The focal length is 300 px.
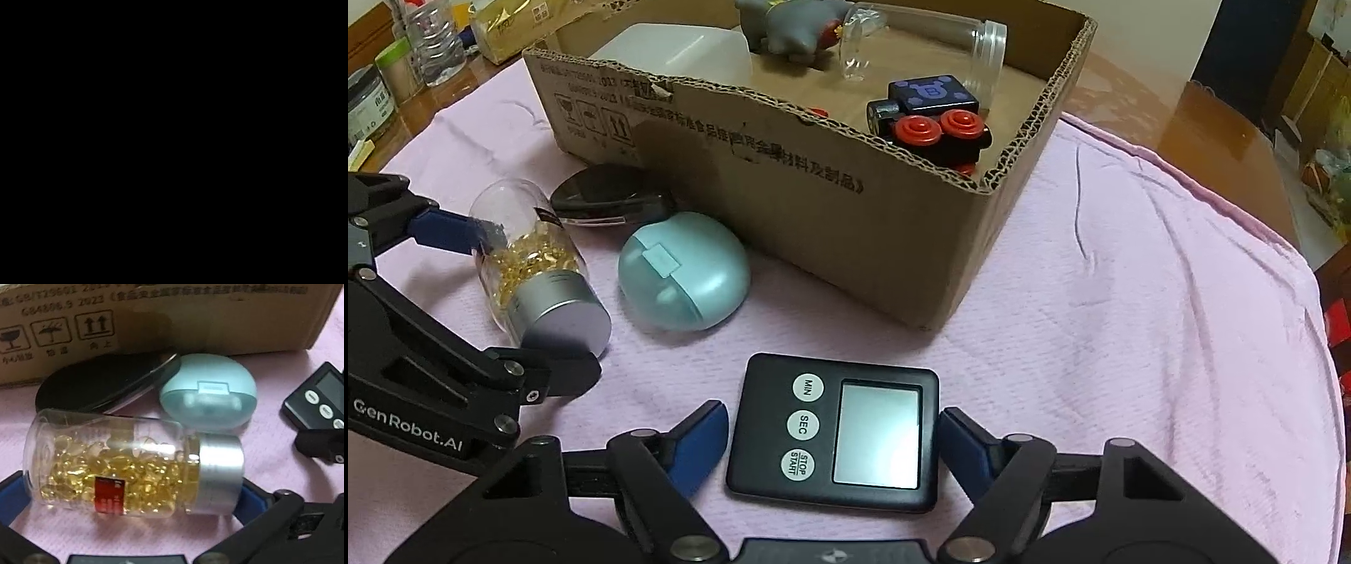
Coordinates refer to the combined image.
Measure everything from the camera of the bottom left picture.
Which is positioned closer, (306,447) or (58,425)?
(58,425)

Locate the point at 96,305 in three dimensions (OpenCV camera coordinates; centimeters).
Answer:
(-3.6, -5.9, 13.5)

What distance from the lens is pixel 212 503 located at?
119 millimetres

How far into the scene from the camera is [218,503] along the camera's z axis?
0.390 feet

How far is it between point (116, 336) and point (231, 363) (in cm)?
7.0

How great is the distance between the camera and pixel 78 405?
15.2 cm

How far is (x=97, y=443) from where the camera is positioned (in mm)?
115

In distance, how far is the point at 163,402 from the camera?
16.5cm

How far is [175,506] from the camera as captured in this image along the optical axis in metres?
0.120

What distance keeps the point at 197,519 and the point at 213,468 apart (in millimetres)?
44

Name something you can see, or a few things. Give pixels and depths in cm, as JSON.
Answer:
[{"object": "capsule bottle", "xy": [130, 466], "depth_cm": 11.3}]

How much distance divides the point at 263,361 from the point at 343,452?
9.5cm

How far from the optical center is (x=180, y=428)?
12.6cm

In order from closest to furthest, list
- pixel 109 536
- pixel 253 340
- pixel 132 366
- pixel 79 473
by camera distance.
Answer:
pixel 79 473
pixel 109 536
pixel 132 366
pixel 253 340

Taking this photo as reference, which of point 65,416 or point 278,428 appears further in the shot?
point 278,428

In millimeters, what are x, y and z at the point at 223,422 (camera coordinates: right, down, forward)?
(28, -1, 162)

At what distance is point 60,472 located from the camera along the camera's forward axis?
0.109 m

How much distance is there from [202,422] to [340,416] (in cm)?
10.1
